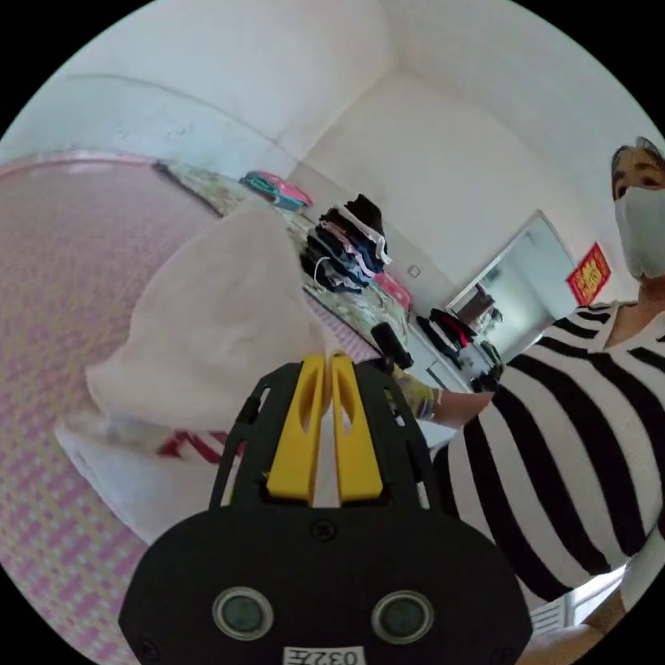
Compute the depth of pixel (281, 384) in camera coordinates. (in m) Answer: 0.10 m.
Determine the distance from pixel (432, 192) to pixel (394, 266). (in m) Answer: 0.69 m.
delta depth pixel (394, 266) vs pixel (341, 228), in m? Answer: 0.97 m.
How far off is pixel (432, 192) from whoever took this picture, in m? Answer: 1.49 m.
